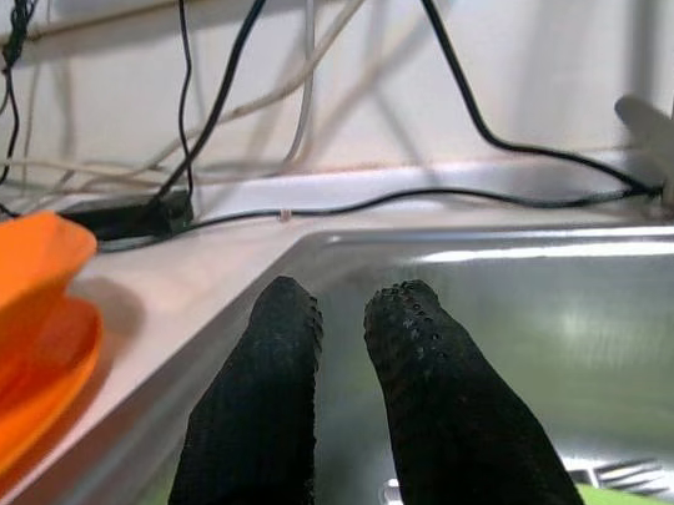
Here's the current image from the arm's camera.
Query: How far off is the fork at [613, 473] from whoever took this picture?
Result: Relative to the camera, the fork at [613, 473] sits at a depth of 13.5 inches.
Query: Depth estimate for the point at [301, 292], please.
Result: From the look of it, the point at [301, 292] is 4.0 inches from the camera.
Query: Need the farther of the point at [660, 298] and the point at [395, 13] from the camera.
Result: In this photo, of the point at [660, 298] and the point at [395, 13], the more distant one is the point at [395, 13].
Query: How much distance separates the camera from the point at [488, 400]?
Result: The point at [488, 400] appears at a camera distance of 2.6 inches.
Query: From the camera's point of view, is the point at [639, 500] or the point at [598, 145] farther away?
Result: Between the point at [598, 145] and the point at [639, 500], the greater distance from the camera belongs to the point at [598, 145].
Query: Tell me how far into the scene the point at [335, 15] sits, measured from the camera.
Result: The z-distance from the camera to the point at [335, 15] is 15.9 inches.
